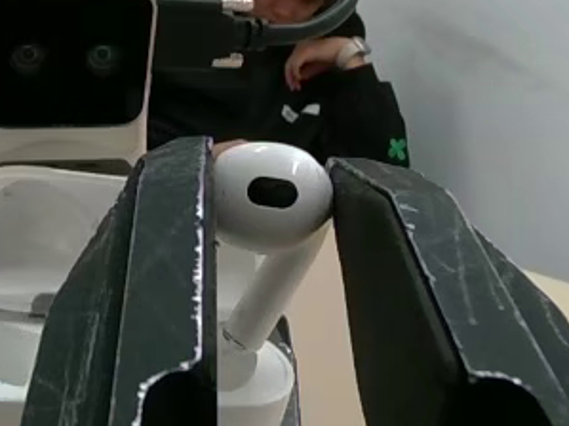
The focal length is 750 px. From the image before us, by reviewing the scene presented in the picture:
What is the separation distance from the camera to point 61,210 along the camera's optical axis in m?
0.163

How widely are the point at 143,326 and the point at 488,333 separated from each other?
0.029 metres

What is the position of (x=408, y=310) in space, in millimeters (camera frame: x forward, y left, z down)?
(72, -11, 9)

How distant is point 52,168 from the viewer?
0.181 metres

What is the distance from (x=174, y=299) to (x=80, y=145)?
0.408 feet

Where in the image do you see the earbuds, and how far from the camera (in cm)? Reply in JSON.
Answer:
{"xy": [269, 223], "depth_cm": 9.8}

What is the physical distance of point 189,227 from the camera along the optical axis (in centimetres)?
7.2

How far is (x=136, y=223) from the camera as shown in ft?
0.238

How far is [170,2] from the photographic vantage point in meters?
0.187

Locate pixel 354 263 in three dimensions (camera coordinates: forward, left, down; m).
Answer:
(0.092, -0.008, 0.006)

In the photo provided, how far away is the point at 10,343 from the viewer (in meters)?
0.137

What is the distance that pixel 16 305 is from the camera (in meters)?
0.152

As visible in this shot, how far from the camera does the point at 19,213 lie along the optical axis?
16.1cm

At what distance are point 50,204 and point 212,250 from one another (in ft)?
0.335
